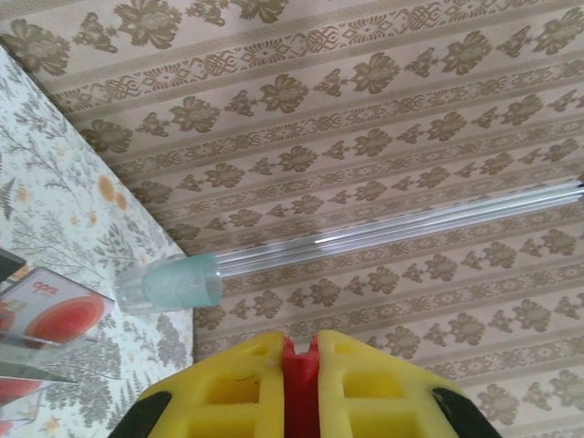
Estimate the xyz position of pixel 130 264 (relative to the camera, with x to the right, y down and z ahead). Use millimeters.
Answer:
(-259, 70, 559)

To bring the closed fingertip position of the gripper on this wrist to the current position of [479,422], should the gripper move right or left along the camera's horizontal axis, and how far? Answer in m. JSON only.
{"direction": "right", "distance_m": 0.026}

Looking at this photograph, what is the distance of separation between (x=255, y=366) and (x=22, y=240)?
1.282 ft

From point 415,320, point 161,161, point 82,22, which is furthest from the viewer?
point 415,320

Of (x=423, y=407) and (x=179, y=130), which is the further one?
(x=179, y=130)

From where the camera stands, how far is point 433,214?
2.771 ft

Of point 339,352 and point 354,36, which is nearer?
point 339,352

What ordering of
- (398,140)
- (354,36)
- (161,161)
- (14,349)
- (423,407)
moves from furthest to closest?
(398,140)
(161,161)
(354,36)
(14,349)
(423,407)

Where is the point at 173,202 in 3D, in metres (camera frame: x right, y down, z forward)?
(-0.230, -0.033, 0.673)

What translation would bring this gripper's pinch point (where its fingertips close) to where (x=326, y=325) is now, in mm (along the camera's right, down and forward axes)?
(66, 198, 686)

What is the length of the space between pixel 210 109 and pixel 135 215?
9.12 inches

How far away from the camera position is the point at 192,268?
49.5cm

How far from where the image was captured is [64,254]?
41.3cm

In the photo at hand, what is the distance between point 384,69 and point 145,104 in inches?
13.52

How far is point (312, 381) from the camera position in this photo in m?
0.07

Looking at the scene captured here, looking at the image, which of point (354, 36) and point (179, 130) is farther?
point (179, 130)

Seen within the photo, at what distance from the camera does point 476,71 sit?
0.54 m

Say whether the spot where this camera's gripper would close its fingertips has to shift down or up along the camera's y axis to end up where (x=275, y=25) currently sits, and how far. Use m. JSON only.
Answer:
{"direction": "up", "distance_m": 0.274}

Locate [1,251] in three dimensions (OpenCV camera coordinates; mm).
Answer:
(-166, 18, 199)

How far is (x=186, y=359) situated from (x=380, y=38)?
0.65 m

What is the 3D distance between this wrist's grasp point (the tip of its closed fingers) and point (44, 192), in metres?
0.42

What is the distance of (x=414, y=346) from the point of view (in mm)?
717

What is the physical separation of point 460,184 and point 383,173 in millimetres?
202

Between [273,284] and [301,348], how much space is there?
165 millimetres

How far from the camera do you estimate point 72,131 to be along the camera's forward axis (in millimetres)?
477

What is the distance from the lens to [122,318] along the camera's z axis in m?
0.50

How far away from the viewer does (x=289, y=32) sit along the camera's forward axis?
445 millimetres
